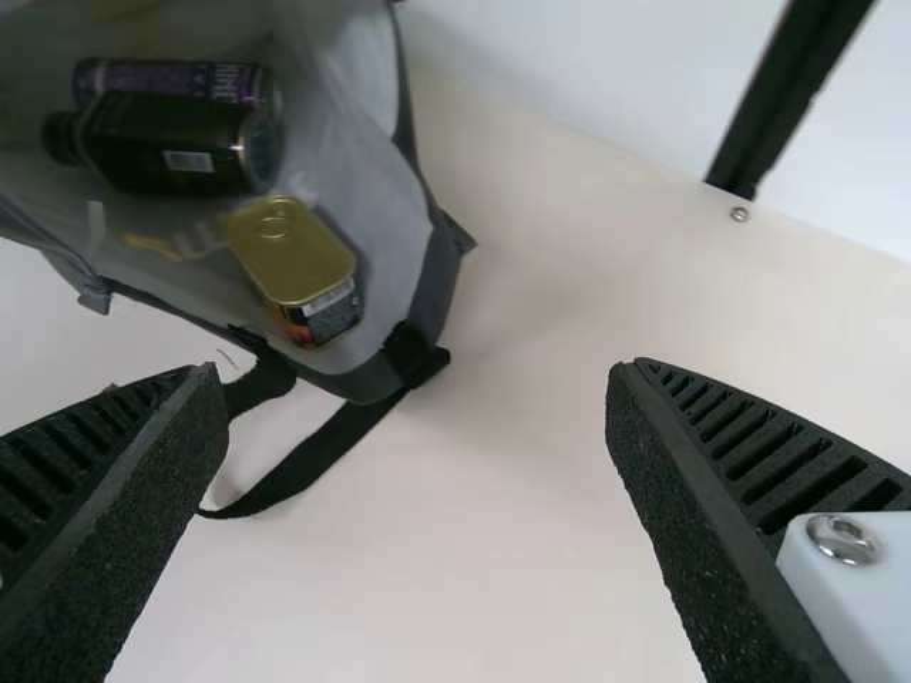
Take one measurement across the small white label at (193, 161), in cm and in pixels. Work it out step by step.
Actual span ≈ 3.6 cm
Endpoints: (163, 159), (212, 163)
Span in pixels = √((212 - 163)² + (163 - 159)²) = 49 px
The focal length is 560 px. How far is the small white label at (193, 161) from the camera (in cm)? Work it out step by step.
Distance from the camera = focal length · actual span / span in pixels = 560 · 3.6 / 49 = 41.1 cm
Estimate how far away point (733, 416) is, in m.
0.091
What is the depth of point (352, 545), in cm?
30.7
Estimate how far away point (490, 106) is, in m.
0.487
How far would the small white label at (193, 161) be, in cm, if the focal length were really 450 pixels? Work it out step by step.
Distance from the camera = focal length · actual span / span in pixels = 450 · 3.6 / 49 = 33.1 cm
